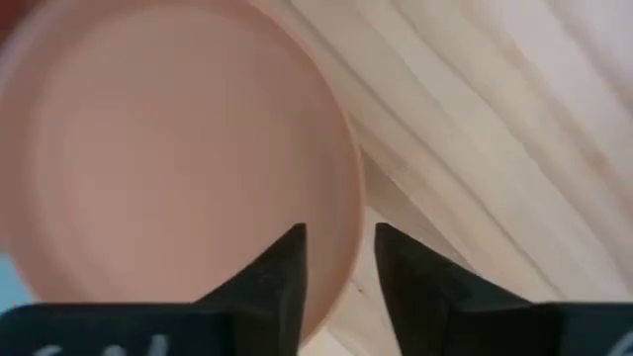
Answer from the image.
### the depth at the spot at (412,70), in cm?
Approximately 16.9 centimeters.

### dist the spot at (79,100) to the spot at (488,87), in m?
Approximately 0.216 meters.

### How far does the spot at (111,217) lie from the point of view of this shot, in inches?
Approximately 7.3 inches.

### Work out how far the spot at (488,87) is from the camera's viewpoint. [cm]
Approximately 16.9 centimeters.

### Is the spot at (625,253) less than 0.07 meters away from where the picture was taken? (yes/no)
No.

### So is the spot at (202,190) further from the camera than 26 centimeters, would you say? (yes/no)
No.

